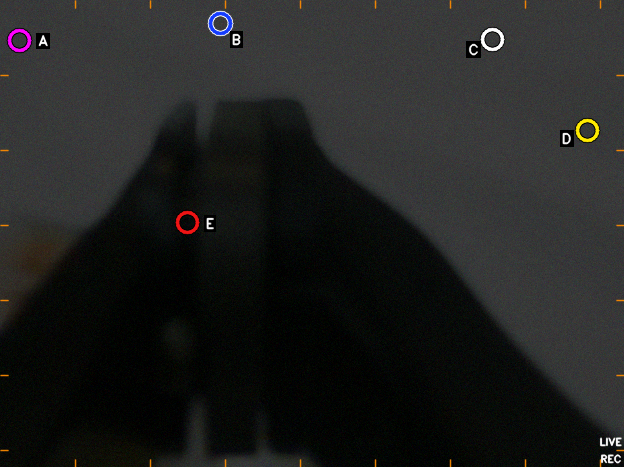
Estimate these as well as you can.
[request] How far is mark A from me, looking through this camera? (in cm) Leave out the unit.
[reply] 25.8
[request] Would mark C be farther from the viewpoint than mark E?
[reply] yes
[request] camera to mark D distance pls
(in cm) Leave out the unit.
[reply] 20.3
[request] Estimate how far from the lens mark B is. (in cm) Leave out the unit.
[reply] 23.5
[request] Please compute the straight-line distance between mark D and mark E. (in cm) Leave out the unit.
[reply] 13.5
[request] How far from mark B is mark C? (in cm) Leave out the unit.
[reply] 7.5
